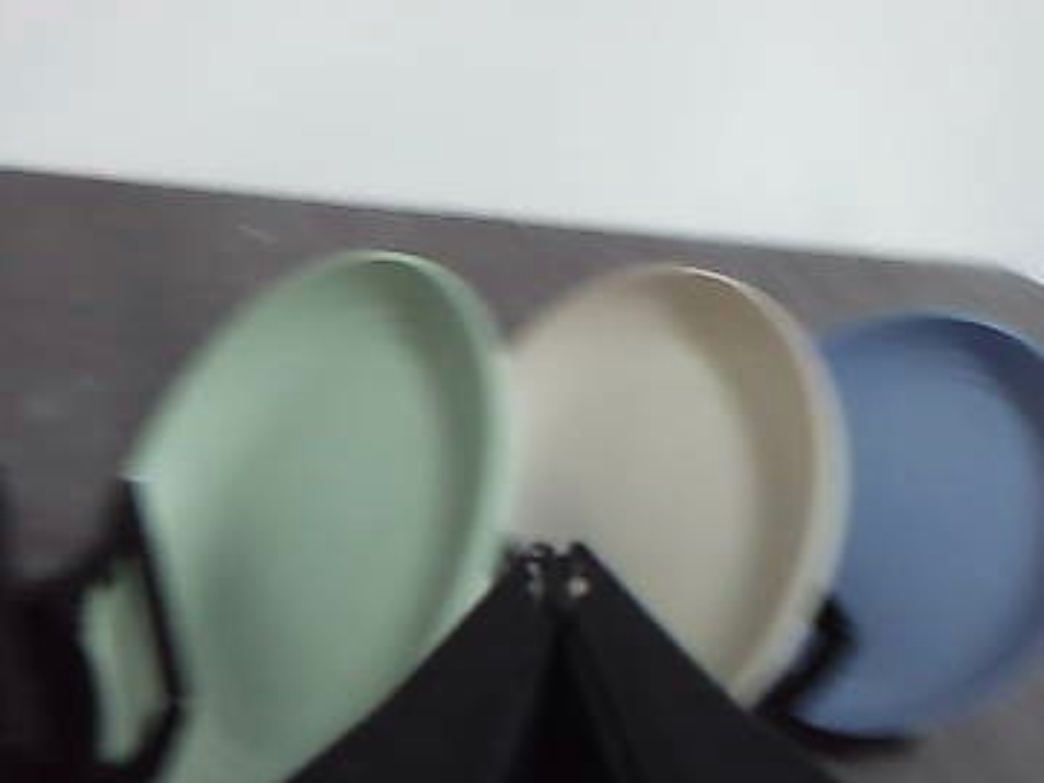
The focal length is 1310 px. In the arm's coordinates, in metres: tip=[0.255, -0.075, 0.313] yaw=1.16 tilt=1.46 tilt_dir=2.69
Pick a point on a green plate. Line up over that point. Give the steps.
Green plate: at (317, 529)
Going straight down, the gripper lands: below the image
Gap right in the image ≈ -0.016 m
Gap up in the image ≈ 0.274 m
Image right, in the arm's axes = (cos(yaw), sin(yaw)) = (cos(1.16), sin(1.16)) = (0.399, 0.917)
Image up, in the arm's axes = (-sin(yaw), cos(yaw)) = (-0.917, 0.399)
Move = gap right × image right + gap up × image up = -0.016 × (0.399, 0.917) + 0.274 × (-0.917, 0.399) = (-0.258, 0.095) m
New position = tip + move = (0.255, -0.075) + (-0.258, 0.095) = (-0.003, 0.020) m
Length of the move = √((-0.258)² + 0.095²) = 0.275 m
Lined up already (within 0.02 m)? 0.275 ≥ 0.02, so no
